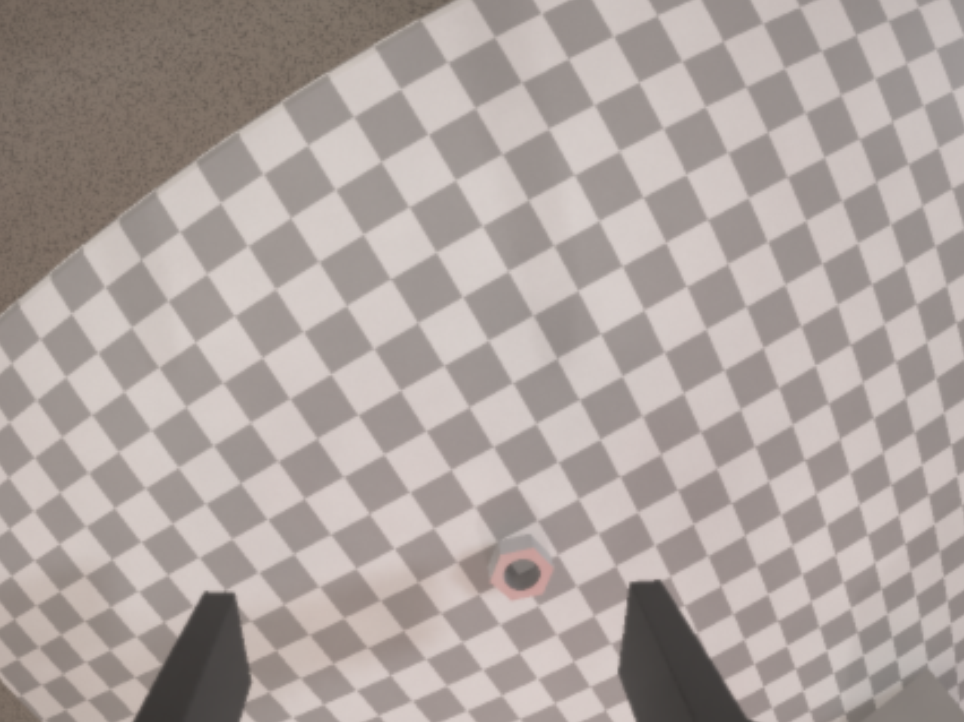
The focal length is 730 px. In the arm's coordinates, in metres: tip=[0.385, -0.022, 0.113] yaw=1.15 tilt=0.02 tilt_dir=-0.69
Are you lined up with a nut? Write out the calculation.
Nut: pixel (523, 580)
Where the gripper would land: (432, 552)
Error right in the picture ≈ 0.022 m
Error up in the picture ≈ -0.007 m
Picture right, in the arm's axes = (cos(yaw), sin(yaw)) = (cos(1.15), sin(1.15)) = (0.408, 0.913)
Picture up, in the arm's axes = (-sin(yaw), cos(yaw)) = (-0.913, 0.408)
Move = error right × picture right + error up × picture up = 0.022 × (0.408, 0.913) + (-0.007) × (-0.913, 0.408) = (0.015, 0.017) m
Goal = tip + move = (0.385, -0.022) + (0.015, 0.017) = (0.400, -0.005) m
Distance to move = √(0.015² + 0.017²) = 0.023 m
Lined up (within 0.02 m)? 0.023 ≥ 0.02, so no
